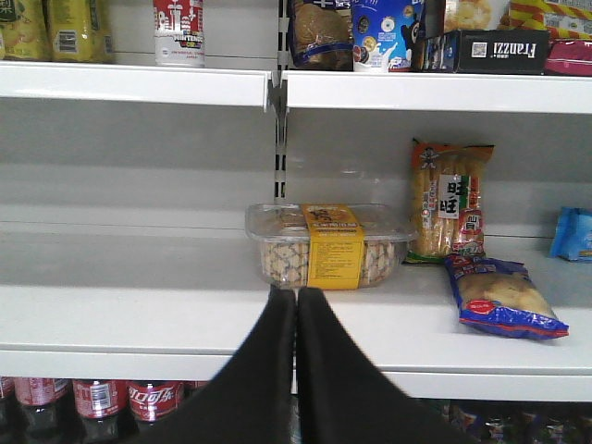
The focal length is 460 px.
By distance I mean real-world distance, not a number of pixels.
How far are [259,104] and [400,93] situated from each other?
0.125 meters

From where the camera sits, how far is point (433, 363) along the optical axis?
1.599 feet

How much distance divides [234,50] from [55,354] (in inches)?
19.74

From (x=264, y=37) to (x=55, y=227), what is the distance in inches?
19.40

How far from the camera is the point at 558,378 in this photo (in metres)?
0.478

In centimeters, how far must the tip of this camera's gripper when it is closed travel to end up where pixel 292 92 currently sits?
29.8

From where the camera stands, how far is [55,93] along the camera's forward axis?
410mm

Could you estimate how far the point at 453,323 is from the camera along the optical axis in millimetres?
565

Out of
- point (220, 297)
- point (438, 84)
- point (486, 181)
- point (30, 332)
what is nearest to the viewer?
point (438, 84)

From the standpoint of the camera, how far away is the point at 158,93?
41.0 centimetres

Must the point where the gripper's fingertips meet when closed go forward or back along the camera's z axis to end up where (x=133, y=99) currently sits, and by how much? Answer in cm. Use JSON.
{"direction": "forward", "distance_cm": 28.4}

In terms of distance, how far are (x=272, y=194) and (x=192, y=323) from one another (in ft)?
1.024

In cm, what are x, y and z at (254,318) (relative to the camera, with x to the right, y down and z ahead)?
(-5.2, 13.6, 56.4)

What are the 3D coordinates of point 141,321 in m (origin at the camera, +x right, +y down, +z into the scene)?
(-0.188, 0.136, 0.552)

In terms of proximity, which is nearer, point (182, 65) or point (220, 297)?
point (182, 65)

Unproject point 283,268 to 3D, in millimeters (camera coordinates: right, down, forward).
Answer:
(-19, 83, 627)

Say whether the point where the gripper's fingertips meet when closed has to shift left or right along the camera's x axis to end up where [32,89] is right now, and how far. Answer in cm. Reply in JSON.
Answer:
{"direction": "left", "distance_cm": 23.6}

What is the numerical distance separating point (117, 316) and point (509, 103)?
0.487 metres

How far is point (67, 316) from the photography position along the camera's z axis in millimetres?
559

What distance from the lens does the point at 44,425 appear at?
683 mm

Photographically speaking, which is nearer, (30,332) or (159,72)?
(159,72)

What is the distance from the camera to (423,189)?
2.411ft

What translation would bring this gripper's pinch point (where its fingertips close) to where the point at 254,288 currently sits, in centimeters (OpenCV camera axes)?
(-6.0, 8.2, 52.2)

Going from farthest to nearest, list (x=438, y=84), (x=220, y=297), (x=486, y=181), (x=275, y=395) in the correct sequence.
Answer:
(x=486, y=181)
(x=220, y=297)
(x=438, y=84)
(x=275, y=395)

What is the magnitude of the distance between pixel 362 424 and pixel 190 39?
18.45 inches

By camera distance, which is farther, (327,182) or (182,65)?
(327,182)

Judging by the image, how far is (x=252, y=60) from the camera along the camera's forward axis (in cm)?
73.6
